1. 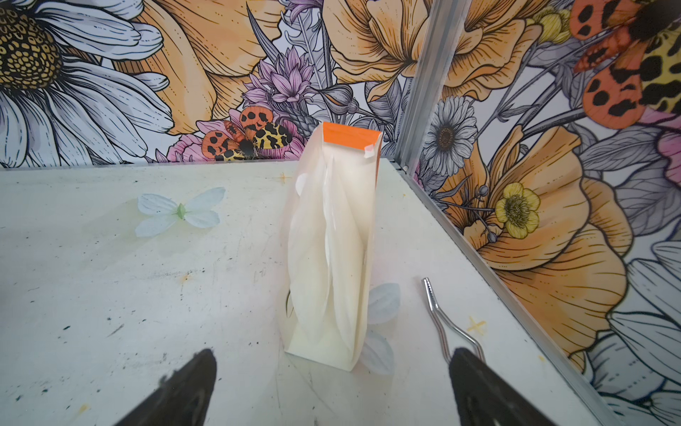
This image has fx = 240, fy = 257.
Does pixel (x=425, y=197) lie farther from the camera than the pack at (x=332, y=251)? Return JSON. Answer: {"estimate": true}
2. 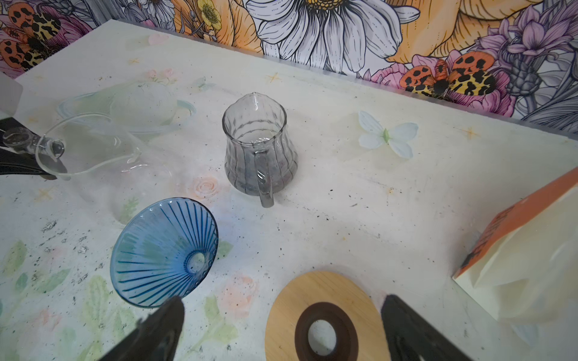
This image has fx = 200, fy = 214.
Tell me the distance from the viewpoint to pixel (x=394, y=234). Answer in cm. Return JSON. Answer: {"estimate_cm": 27.1}
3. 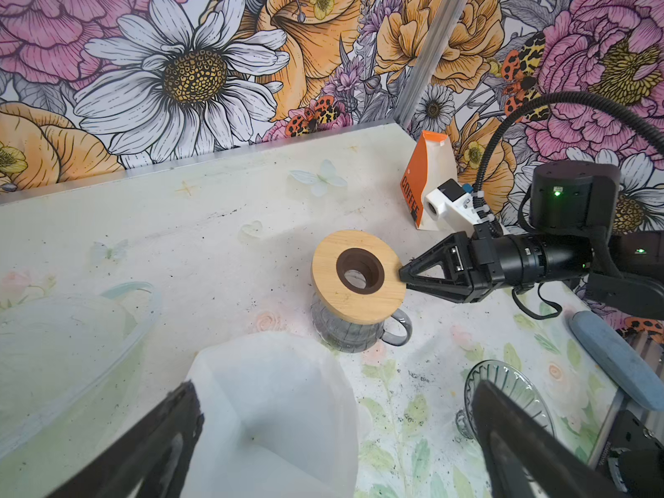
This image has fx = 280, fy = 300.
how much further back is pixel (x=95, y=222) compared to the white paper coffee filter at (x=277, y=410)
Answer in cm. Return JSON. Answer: {"estimate_cm": 19.9}
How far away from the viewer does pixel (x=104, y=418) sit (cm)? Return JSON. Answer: {"estimate_cm": 30.1}
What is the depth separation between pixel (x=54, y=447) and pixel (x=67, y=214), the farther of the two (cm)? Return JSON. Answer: {"estimate_cm": 12.9}
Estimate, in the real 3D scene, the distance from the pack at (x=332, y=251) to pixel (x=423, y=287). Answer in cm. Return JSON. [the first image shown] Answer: {"estimate_cm": 13.7}
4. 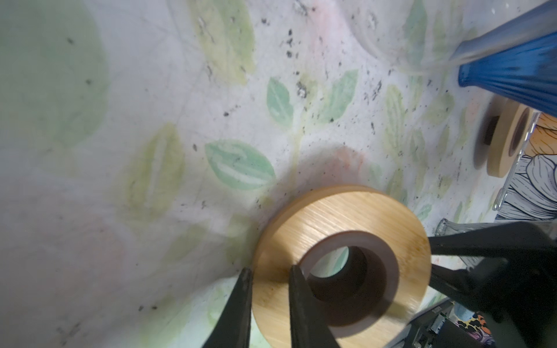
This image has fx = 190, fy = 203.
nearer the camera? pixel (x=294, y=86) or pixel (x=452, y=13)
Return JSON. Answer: {"estimate": "pixel (x=294, y=86)"}
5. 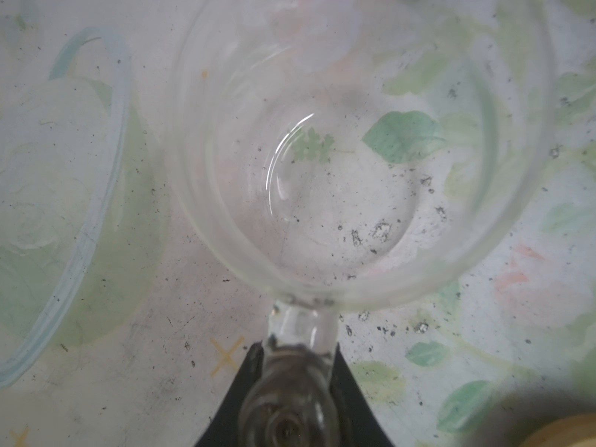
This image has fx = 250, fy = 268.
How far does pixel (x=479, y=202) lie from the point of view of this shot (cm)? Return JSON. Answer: {"estimate_cm": 14.4}
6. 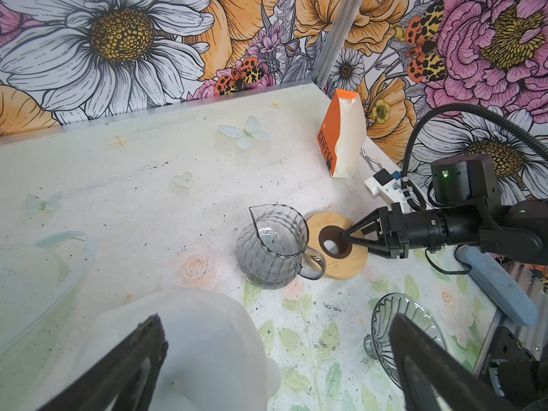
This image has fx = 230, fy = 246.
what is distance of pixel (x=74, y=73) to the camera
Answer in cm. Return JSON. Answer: {"estimate_cm": 39.4}
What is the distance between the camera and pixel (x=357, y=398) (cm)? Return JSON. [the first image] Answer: {"estimate_cm": 17.5}
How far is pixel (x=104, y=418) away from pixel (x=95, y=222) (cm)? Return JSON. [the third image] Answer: {"estimate_cm": 25.6}
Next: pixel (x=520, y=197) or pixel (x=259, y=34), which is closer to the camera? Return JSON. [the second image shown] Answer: {"estimate": "pixel (x=520, y=197)"}
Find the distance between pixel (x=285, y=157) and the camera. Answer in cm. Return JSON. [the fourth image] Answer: {"estimate_cm": 10.1}
